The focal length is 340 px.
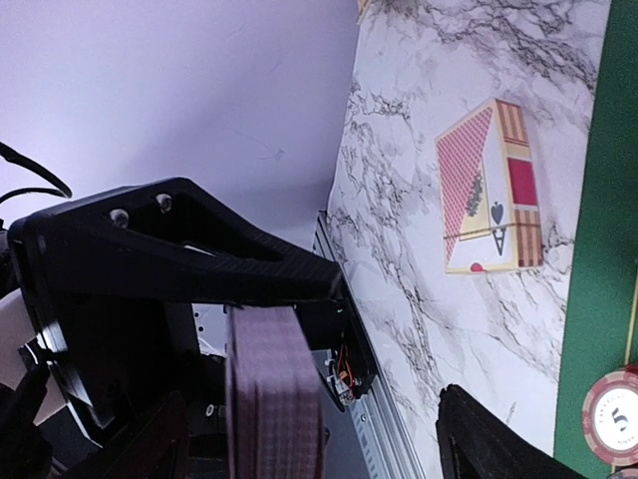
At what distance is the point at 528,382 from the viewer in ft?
0.486

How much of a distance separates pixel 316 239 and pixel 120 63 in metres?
0.441

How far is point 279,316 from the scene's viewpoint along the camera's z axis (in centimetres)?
7.6

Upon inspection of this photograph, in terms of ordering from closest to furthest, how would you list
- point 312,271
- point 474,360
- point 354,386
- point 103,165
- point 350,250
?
1. point 312,271
2. point 474,360
3. point 354,386
4. point 350,250
5. point 103,165

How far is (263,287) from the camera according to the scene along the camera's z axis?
3.15 inches

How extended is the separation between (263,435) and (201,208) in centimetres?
7.8

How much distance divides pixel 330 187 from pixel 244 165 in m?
0.149

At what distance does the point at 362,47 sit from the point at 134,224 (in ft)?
1.300

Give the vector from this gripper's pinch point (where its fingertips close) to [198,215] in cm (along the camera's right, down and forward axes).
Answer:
(-3.9, -5.9, 2.0)

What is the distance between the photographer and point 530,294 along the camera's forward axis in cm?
15.5

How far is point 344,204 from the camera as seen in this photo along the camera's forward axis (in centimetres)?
46.5

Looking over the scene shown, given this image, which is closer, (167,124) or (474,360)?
(474,360)

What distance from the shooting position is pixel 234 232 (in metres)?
0.105

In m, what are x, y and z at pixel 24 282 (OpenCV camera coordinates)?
(-0.095, 0.015, 0.085)

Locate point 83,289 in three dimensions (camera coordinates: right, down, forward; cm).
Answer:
(-6.1, 1.4, 7.7)

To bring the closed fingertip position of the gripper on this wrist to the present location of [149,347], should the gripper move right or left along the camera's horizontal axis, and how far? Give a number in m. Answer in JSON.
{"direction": "left", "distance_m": 0.065}

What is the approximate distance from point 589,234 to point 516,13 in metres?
0.133

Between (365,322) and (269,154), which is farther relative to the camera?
(269,154)

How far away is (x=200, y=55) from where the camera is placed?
0.415 metres

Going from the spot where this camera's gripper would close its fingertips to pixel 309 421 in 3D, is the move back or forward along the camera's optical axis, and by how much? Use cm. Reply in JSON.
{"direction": "back", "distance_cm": 3.7}

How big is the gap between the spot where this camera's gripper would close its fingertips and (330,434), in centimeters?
48.5

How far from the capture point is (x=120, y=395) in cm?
10.7

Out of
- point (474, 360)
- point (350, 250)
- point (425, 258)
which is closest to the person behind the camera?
point (474, 360)

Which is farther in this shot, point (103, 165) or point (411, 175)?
point (103, 165)

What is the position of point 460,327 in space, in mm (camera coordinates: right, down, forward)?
(102, 62, 216)

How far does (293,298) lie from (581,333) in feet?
0.445

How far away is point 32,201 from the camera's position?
48.6 centimetres
